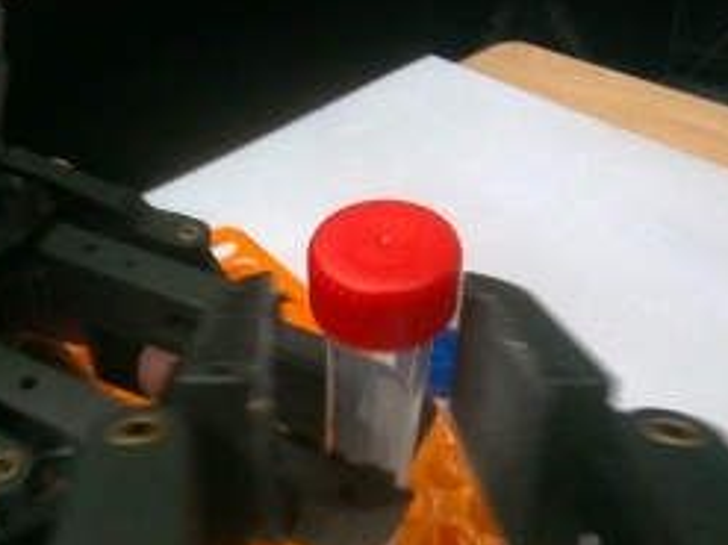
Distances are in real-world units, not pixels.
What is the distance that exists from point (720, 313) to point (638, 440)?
0.997ft

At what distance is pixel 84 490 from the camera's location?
2.34 inches

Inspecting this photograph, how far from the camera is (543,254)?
38.5cm

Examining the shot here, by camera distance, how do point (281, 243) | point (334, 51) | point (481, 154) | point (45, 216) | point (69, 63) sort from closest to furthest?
point (45, 216), point (281, 243), point (481, 154), point (69, 63), point (334, 51)

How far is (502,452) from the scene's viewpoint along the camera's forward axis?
8.6 centimetres

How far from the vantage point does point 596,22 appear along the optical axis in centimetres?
148.0

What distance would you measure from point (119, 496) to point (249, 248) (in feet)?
0.96

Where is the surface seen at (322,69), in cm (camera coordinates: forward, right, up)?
(128.4, -8.5, 40.4)

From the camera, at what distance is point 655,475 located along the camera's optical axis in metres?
0.06

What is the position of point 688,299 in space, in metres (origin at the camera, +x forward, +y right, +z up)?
(0.346, 0.166, -0.014)

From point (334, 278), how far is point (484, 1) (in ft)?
5.30

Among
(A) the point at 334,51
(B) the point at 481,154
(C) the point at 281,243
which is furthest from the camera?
(A) the point at 334,51

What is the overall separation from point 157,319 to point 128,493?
0.289ft

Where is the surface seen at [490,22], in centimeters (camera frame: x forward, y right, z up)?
(156.2, 29.3, 59.0)

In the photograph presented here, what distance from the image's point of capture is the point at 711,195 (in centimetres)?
40.4

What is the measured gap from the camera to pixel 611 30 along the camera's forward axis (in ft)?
4.84

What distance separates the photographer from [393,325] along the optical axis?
0.255 ft

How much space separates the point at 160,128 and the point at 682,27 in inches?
43.39

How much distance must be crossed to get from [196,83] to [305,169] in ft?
2.14

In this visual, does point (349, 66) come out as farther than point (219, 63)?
Yes

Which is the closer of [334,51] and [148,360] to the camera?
[148,360]

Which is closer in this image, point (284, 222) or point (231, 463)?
point (231, 463)

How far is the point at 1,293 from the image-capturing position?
13.6 centimetres
